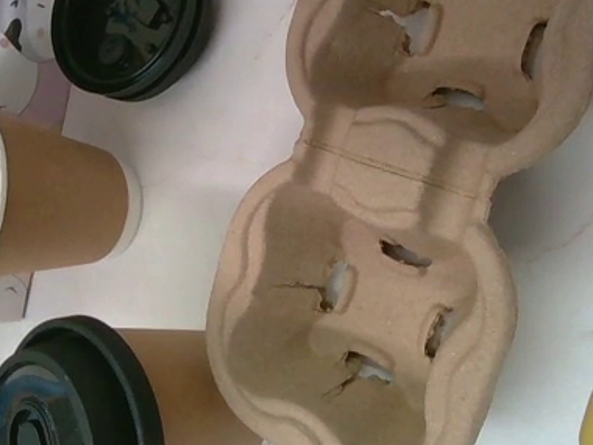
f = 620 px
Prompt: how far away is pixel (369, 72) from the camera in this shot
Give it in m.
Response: 0.23 m

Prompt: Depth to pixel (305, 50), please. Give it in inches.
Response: 9 in

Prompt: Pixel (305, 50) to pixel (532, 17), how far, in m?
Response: 0.08 m

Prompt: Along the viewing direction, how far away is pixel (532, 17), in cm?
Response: 21 cm

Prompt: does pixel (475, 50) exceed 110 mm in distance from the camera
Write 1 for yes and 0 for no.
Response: 1

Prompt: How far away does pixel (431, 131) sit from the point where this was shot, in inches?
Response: 8 in

